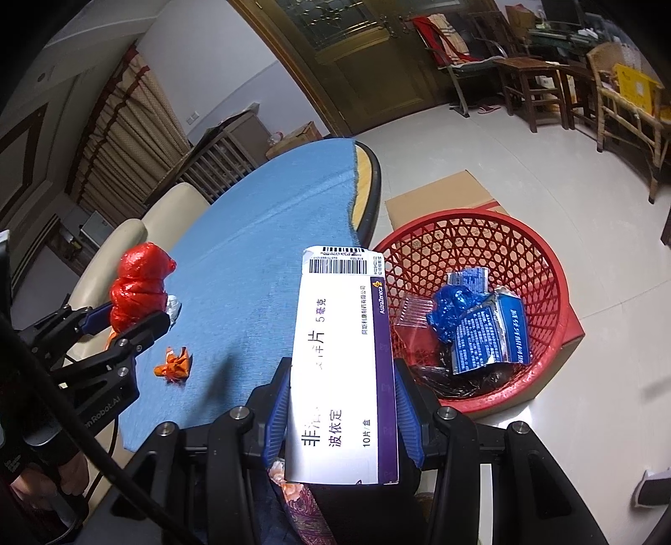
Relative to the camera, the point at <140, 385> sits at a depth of 38 cm.
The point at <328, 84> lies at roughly 190 cm from the camera.
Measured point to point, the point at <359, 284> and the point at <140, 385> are 52 cm apart.
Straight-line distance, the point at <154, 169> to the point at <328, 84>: 254 cm.
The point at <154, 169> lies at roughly 254 cm from the camera.
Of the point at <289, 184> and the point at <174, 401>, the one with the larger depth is the point at <289, 184>.
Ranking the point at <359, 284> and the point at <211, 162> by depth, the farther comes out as the point at <211, 162>.
